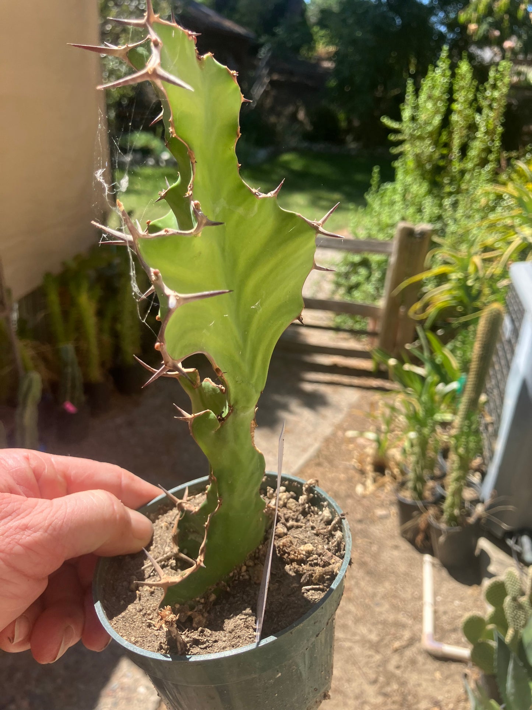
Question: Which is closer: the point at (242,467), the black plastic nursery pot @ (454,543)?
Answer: the point at (242,467)

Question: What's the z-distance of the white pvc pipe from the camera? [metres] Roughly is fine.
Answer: 2.1 meters

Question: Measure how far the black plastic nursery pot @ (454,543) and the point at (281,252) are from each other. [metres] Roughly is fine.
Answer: 1.6 meters

